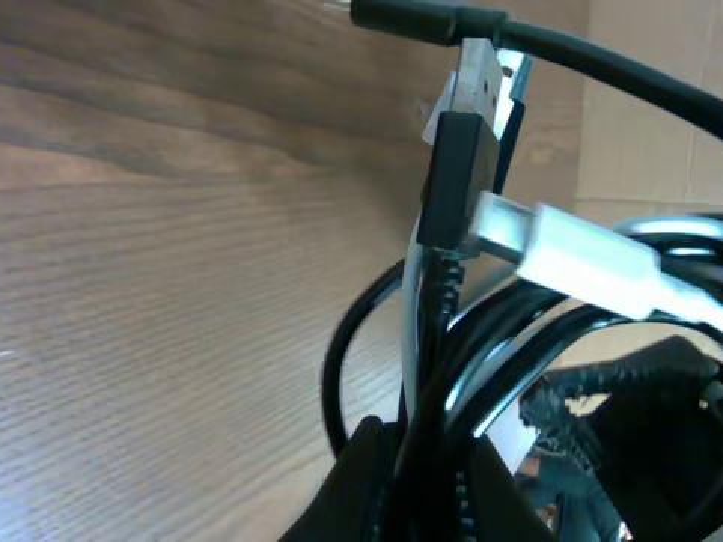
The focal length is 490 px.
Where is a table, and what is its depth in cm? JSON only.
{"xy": [240, 256], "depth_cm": 23.3}
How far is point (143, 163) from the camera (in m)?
0.187
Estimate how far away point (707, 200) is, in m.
0.762
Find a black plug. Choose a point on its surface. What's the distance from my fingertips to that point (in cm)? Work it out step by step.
Where the fingertips would meet: at (418, 445), depth ≈ 9.5 cm
Black plug: at (451, 166), depth ≈ 8.9 cm
Forward = object depth − fingertip depth = 8.9 − 9.5 = -0.6 cm
Right of the fingertips ≈ 0.6 cm
Down from the fingertips ≈ -5.3 cm
Straight-line distance = √(forward² + right² + down²) = √((-0.6)² + 0.6² + (-5.3)²) = 5.4 cm
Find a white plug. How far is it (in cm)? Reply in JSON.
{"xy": [579, 258], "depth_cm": 8.7}
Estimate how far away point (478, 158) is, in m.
0.091
